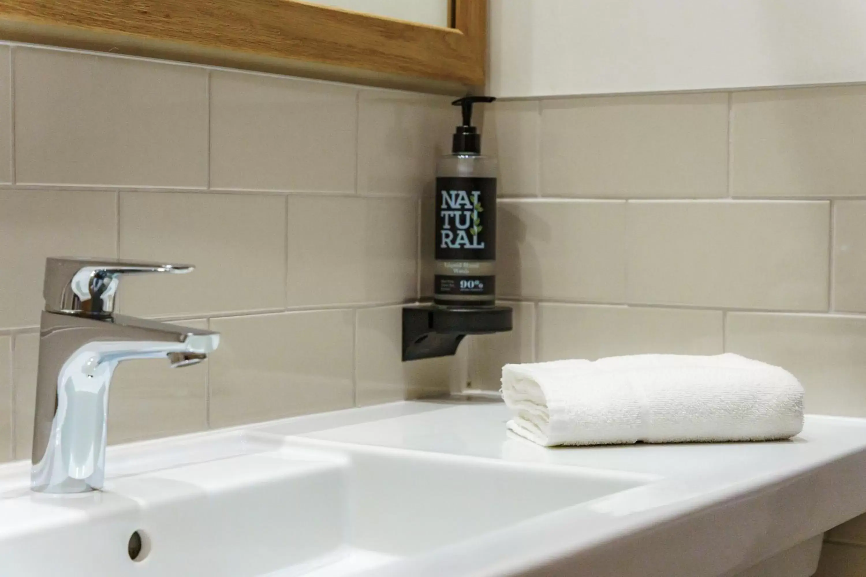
Question: Find which of the ceramic subway tile at x=728, y=254 and the spot at x=33, y=32 lies farther from the camera.
Answer: The ceramic subway tile at x=728, y=254

Question: How far is the chrome faucet at x=91, y=366 located from the faucet lever handle at x=91, y=283?
Answer: 0.06 metres

Question: Along the viewing direction, how far away is the chrome faucet?
Answer: 1.19 metres

